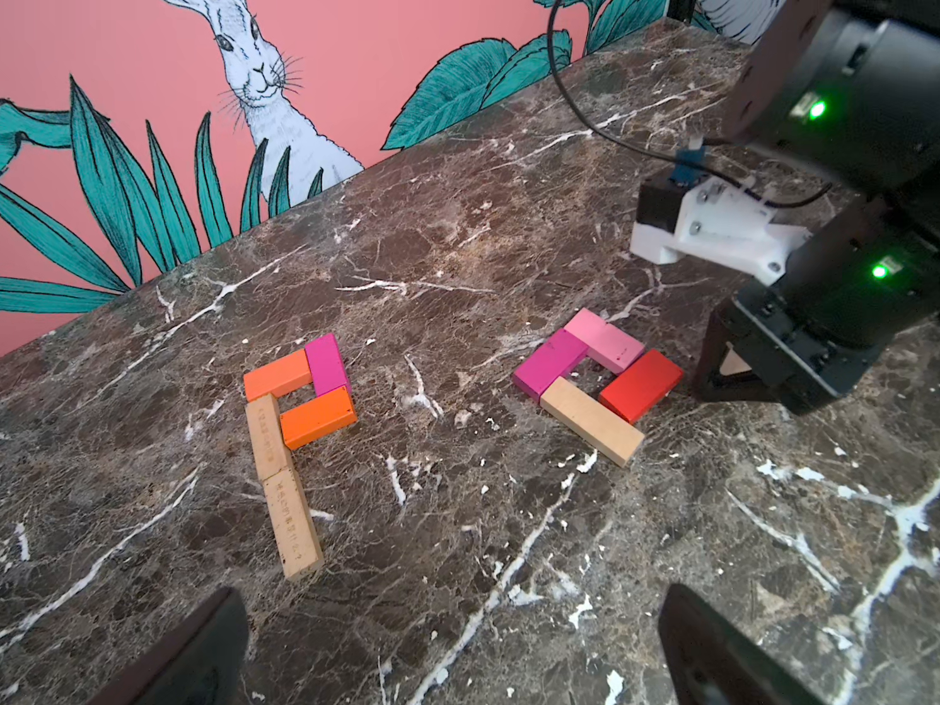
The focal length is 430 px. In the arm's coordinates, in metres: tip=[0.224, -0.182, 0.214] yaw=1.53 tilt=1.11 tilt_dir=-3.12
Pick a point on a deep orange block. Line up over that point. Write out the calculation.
Deep orange block: at (326, 413)
Where the gripper would land: (496, 666)
Offset right in the picture ≈ -0.129 m
Offset up in the picture ≈ 0.167 m
Picture right, in the arm's axes = (cos(yaw), sin(yaw)) = (cos(1.53), sin(1.53)) = (0.041, 0.999)
Picture up, in the arm's axes = (-sin(yaw), cos(yaw)) = (-0.999, 0.041)
Move = offset right · picture right + offset up · picture up = -0.129 · (0.041, 0.999) + 0.167 · (-0.999, 0.041) = (-0.172, -0.122) m
New position = tip + move = (0.224, -0.182) + (-0.172, -0.122) = (0.052, -0.304) m
Length of the move = √((-0.172)² + (-0.122)²) = 0.211 m
Already lined up (within 0.02 m)? 0.211 ≥ 0.02, so no
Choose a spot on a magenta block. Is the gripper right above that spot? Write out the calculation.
Magenta block: at (557, 355)
Where the gripper would land: (496, 666)
Offset right in the picture ≈ 0.066 m
Offset up in the picture ≈ 0.199 m
Picture right, in the arm's axes = (cos(yaw), sin(yaw)) = (cos(1.53), sin(1.53)) = (0.041, 0.999)
Picture up, in the arm's axes = (-sin(yaw), cos(yaw)) = (-0.999, 0.041)
Move = offset right · picture right + offset up · picture up = 0.066 · (0.041, 0.999) + 0.199 · (-0.999, 0.041) = (-0.196, 0.074) m
New position = tip + move = (0.224, -0.182) + (-0.196, 0.074) = (0.028, -0.108) m
Length of the move = √((-0.196)² + 0.074²) = 0.210 m
Lined up (within 0.02 m)? 0.210 ≥ 0.02, so no
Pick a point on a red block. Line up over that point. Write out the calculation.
Red block: at (650, 379)
Where the gripper would land: (496, 666)
Offset right in the picture ≈ 0.132 m
Offset up in the picture ≈ 0.170 m
Picture right, in the arm's axes = (cos(yaw), sin(yaw)) = (cos(1.53), sin(1.53)) = (0.041, 0.999)
Picture up, in the arm's axes = (-sin(yaw), cos(yaw)) = (-0.999, 0.041)
Move = offset right · picture right + offset up · picture up = 0.132 · (0.041, 0.999) + 0.170 · (-0.999, 0.041) = (-0.164, 0.139) m
New position = tip + move = (0.224, -0.182) + (-0.164, 0.139) = (0.060, -0.043) m
Length of the move = √((-0.164)² + 0.139²) = 0.215 m
Already lined up (within 0.02 m)? 0.215 ≥ 0.02, so no
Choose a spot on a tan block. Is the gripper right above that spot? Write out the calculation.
Tan block: at (579, 411)
Where the gripper would land: (496, 666)
Offset right in the picture ≈ 0.075 m
Offset up in the picture ≈ 0.150 m
Picture right, in the arm's axes = (cos(yaw), sin(yaw)) = (cos(1.53), sin(1.53)) = (0.041, 0.999)
Picture up, in the arm's axes = (-sin(yaw), cos(yaw)) = (-0.999, 0.041)
Move = offset right · picture right + offset up · picture up = 0.075 · (0.041, 0.999) + 0.150 · (-0.999, 0.041) = (-0.147, 0.081) m
New position = tip + move = (0.224, -0.182) + (-0.147, 0.081) = (0.077, -0.101) m
Length of the move = √((-0.147)² + 0.081²) = 0.168 m
Lined up (within 0.02 m)? 0.168 ≥ 0.02, so no
